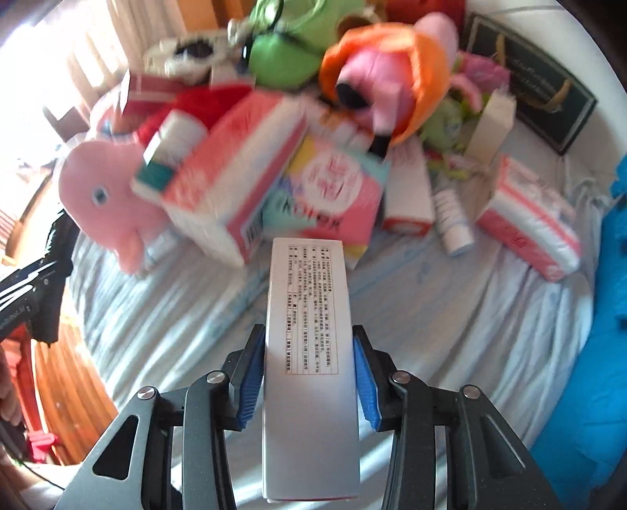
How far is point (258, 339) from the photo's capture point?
0.336ft

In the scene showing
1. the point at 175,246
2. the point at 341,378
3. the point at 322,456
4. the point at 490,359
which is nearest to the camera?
the point at 322,456

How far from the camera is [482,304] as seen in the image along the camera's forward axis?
17.4 cm

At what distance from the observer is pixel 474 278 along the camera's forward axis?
7.24 inches

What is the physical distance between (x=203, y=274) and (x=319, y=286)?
0.13m

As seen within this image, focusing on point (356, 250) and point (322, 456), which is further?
point (356, 250)

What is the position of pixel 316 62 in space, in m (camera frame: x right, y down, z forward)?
(0.009, -0.224, 0.190)

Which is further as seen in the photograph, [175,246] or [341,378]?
[175,246]

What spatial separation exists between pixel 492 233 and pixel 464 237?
49 mm

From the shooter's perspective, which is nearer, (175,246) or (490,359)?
(490,359)

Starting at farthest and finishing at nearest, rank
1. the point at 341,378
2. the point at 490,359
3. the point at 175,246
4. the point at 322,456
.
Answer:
1. the point at 175,246
2. the point at 490,359
3. the point at 341,378
4. the point at 322,456

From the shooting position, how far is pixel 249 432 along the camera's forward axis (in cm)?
15.4

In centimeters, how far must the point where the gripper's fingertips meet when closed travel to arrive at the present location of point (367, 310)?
7.1

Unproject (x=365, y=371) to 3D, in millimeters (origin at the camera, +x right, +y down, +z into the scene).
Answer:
(22, 39, 86)

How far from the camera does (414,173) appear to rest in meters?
0.20

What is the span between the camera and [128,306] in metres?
0.19

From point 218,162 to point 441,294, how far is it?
0.20m

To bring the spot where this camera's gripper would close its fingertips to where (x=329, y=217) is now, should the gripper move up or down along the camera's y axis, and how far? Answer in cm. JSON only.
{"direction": "up", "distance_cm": 7.1}

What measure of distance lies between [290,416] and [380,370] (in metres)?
0.04

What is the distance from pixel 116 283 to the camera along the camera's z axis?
0.20m

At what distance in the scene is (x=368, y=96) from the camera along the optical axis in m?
0.15

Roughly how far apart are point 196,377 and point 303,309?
5.02 inches

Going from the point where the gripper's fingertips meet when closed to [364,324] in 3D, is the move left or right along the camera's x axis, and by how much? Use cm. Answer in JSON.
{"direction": "right", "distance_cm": 4.2}

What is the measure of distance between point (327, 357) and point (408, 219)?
0.14 meters

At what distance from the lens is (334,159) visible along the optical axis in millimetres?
160

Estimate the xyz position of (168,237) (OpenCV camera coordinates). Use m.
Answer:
(-0.142, -0.033, 0.215)

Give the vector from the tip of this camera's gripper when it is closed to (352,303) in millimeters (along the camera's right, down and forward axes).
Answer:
(34, -10, 57)
